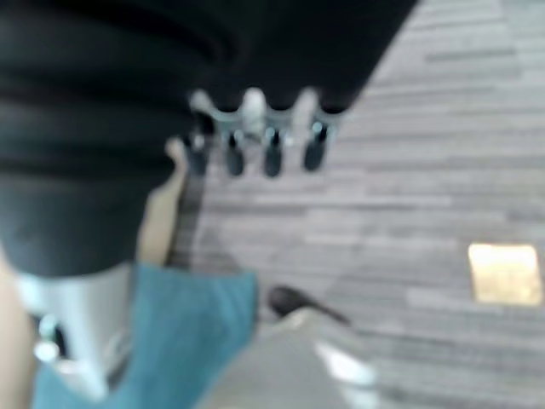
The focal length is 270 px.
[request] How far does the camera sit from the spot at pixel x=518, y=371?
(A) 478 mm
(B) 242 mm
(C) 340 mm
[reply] A
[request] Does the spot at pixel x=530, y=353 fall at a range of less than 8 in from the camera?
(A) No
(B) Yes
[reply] A
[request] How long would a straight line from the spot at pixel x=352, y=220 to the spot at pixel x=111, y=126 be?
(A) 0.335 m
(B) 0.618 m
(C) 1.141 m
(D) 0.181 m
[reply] B
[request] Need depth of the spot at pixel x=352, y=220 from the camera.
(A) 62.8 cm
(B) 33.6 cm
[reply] A
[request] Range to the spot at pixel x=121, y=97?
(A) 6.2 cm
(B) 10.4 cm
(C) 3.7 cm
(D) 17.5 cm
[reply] A
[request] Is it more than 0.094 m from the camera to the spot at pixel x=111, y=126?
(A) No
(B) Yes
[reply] A
